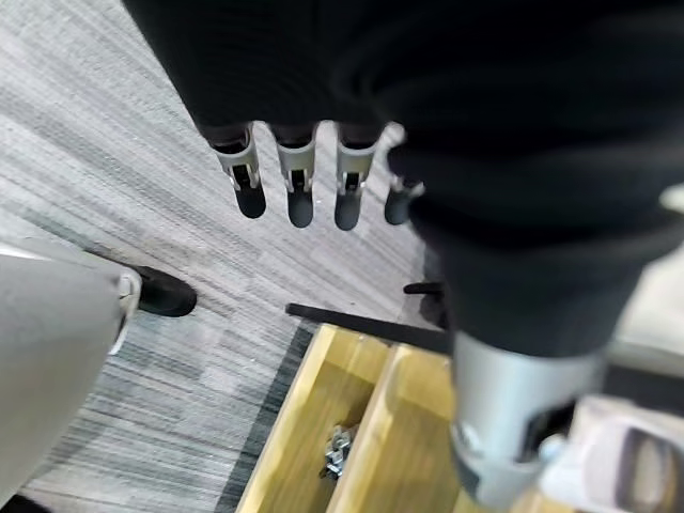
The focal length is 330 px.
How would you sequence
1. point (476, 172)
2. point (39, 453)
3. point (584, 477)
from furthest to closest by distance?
point (39, 453), point (584, 477), point (476, 172)

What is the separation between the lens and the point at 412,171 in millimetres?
59

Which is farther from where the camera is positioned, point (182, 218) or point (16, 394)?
point (182, 218)

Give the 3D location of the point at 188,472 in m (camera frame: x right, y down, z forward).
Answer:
(-0.277, 0.332, 0.574)

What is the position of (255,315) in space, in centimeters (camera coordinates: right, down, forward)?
(-17.7, 7.1, 62.6)

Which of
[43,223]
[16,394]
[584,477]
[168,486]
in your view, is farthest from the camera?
[168,486]

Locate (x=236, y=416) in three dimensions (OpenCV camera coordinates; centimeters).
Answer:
(-20.8, 25.2, 61.4)

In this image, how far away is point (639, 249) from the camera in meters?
0.047

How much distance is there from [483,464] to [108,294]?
0.222 metres

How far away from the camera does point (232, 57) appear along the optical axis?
0.203 feet

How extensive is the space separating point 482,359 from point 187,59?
7.9 centimetres

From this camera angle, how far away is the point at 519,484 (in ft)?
0.244

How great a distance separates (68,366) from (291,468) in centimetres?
46.7

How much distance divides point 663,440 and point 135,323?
60.8 centimetres

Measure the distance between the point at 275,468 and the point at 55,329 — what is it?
47.7 centimetres

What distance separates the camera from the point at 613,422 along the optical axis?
0.221 feet

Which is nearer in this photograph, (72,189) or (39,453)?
(39,453)

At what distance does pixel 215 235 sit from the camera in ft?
1.909

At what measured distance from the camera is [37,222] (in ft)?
1.505

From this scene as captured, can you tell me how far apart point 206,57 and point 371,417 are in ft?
1.375

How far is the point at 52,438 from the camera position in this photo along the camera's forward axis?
0.179m

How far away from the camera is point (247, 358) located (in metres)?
0.620
